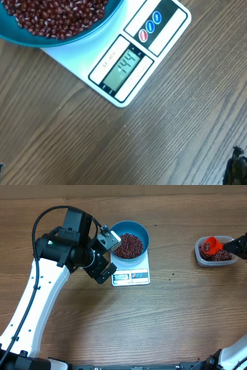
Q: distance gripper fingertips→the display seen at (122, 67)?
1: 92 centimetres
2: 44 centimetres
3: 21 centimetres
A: 3
